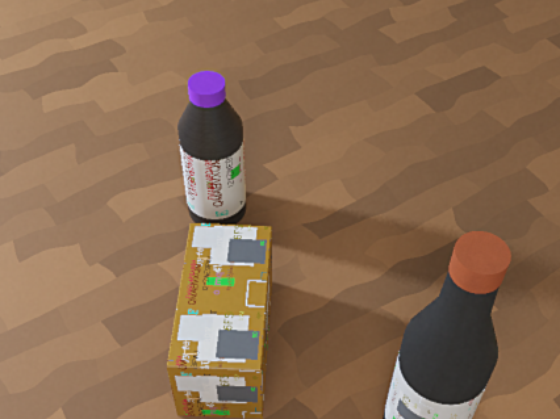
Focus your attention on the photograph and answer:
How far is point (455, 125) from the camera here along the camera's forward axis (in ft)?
2.657

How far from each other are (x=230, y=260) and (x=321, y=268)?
11.9cm

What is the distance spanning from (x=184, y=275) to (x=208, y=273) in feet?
0.059

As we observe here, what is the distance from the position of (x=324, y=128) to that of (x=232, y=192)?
0.171 meters

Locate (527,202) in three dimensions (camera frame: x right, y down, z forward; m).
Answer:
(0.245, -0.007, 0.734)

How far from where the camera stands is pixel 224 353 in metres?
0.530

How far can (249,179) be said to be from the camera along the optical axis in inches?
29.64

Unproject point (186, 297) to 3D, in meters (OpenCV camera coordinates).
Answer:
(-0.070, 0.066, 0.563)

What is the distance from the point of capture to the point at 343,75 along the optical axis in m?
0.865

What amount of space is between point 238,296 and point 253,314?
2.0cm

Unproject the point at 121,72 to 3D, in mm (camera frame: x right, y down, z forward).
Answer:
(-178, -153, 863)

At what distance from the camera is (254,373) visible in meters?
0.526

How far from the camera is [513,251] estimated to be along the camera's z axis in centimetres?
69.3

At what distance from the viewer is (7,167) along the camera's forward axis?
76.1 cm

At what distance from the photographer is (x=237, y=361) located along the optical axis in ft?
1.726

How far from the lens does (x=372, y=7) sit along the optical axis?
0.957 m
